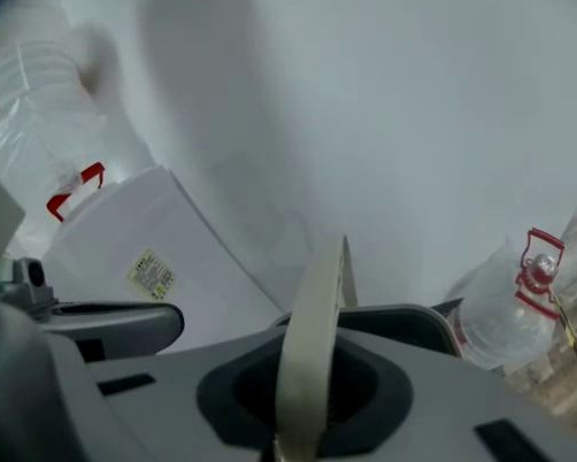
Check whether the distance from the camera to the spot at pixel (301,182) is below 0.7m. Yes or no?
Yes.
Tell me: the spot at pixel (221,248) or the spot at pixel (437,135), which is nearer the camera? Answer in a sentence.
From the camera's viewpoint, the closer of the spot at pixel (221,248) and the spot at pixel (437,135) is the spot at pixel (437,135).
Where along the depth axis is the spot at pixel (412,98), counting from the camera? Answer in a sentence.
Along the camera's viewing axis, the spot at pixel (412,98) is 0.176m out.
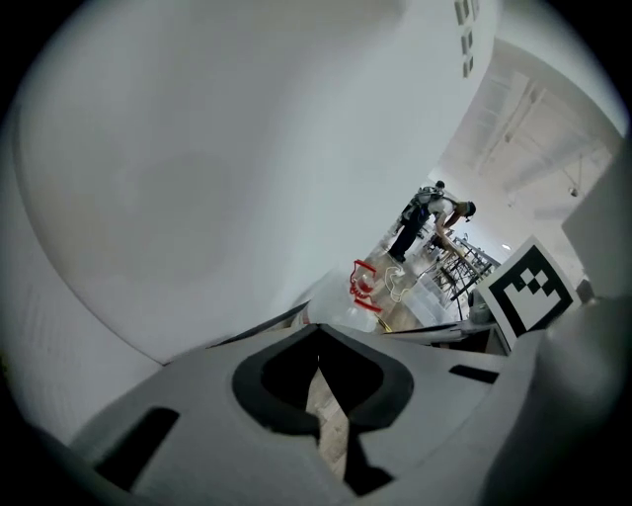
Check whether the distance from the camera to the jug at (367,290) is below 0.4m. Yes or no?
No.
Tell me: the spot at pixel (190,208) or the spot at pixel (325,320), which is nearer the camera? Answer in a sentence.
From the camera's viewpoint, the closer of the spot at pixel (190,208) and the spot at pixel (325,320) is the spot at pixel (190,208).
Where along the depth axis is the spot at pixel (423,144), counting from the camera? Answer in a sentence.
Along the camera's viewing axis, the spot at pixel (423,144) is 0.404m out.
